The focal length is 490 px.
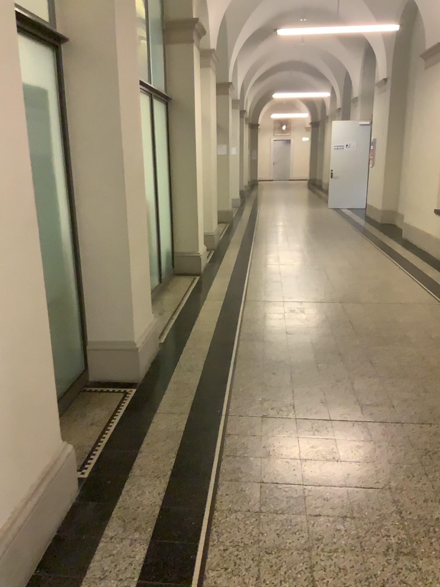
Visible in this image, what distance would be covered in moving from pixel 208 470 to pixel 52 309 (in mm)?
1248

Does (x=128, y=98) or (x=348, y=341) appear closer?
(x=128, y=98)

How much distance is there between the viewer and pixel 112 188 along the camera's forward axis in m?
3.10

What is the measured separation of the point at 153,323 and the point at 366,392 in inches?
81.3

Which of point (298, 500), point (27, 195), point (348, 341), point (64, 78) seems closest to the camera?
point (27, 195)

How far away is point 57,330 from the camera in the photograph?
2.82 metres

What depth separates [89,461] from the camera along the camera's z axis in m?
2.40

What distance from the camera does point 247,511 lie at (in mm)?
2131

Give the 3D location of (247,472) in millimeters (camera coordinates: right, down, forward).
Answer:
(139, 905, 2391)

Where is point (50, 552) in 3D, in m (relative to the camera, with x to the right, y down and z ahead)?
(-0.66, 1.04, 1.92)

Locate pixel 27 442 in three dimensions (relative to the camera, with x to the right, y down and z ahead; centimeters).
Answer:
(-72, 59, 185)

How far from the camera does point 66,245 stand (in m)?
2.95

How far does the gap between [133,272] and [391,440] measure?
187 centimetres

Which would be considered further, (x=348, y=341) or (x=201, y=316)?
(x=201, y=316)

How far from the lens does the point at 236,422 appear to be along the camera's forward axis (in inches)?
112

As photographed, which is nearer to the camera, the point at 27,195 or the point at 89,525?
the point at 27,195

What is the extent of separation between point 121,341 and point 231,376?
0.80m

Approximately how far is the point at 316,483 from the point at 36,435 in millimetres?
1282

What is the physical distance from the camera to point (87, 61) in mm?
2926

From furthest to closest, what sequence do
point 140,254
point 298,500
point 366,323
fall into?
point 366,323 → point 140,254 → point 298,500

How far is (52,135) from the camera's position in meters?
2.81

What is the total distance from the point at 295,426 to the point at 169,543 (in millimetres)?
1073

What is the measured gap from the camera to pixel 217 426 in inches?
110
